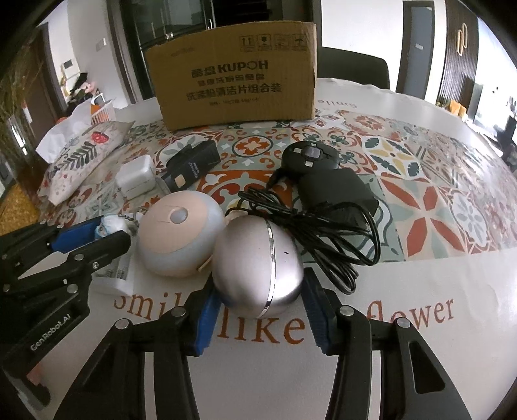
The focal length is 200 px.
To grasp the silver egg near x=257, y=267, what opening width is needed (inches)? 1.9
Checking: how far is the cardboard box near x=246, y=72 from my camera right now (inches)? 8.0
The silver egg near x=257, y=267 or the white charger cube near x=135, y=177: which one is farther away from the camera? white charger cube
